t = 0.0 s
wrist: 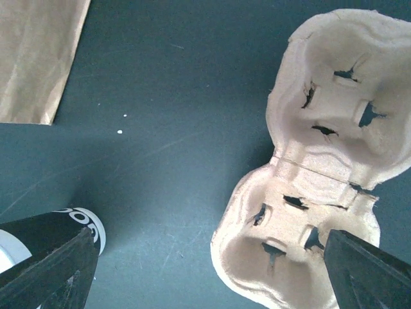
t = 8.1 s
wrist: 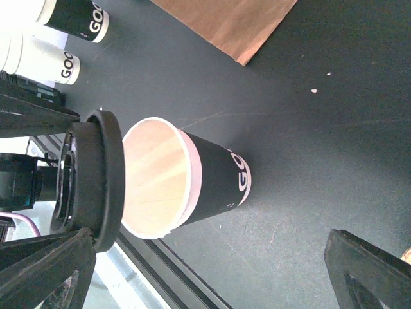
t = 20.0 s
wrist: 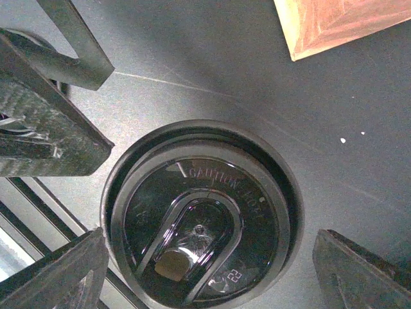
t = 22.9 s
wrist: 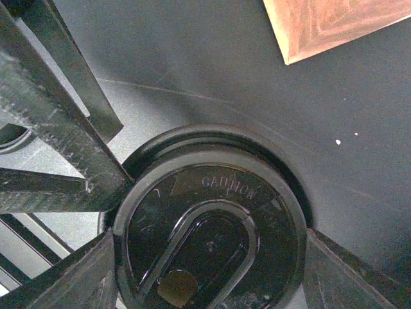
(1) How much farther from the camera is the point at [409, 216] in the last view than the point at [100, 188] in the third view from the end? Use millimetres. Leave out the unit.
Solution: 97
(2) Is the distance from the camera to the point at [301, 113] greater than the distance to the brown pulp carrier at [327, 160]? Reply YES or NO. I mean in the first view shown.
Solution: YES
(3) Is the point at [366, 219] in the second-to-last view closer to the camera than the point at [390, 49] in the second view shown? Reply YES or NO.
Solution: NO
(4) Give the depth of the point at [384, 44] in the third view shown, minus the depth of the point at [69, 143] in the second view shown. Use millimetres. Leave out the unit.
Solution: 45
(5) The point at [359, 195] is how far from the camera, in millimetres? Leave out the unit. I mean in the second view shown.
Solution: 193
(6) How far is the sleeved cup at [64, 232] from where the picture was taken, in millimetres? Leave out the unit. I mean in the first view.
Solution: 214
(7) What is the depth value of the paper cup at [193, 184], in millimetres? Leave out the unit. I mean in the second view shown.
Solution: 167
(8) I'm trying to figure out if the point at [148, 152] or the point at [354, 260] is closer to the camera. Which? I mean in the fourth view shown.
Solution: point at [354, 260]
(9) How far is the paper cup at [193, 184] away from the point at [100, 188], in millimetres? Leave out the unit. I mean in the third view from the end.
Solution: 60
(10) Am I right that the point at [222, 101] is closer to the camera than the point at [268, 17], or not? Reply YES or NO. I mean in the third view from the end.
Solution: NO
